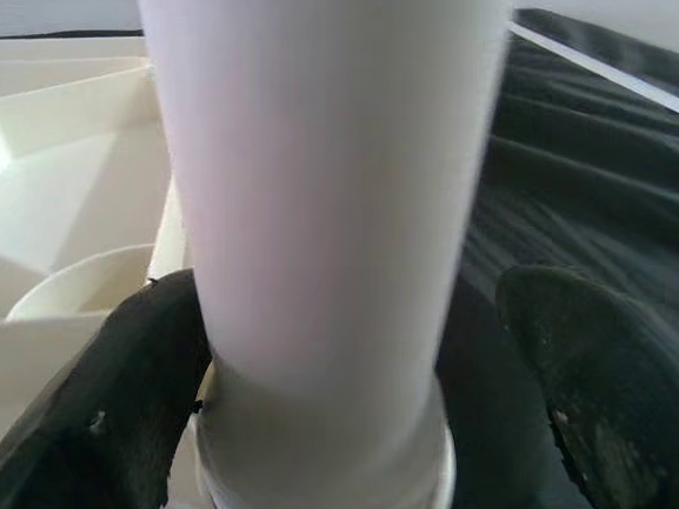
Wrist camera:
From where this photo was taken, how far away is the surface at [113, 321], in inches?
about 2.8 inches
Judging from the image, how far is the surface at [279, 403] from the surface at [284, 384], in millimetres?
about 4 millimetres
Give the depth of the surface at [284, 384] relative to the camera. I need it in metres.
about 0.071 metres
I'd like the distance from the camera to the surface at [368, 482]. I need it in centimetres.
about 8.0 centimetres
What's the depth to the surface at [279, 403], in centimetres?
about 7.3 centimetres
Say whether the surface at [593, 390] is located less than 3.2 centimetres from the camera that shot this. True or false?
false
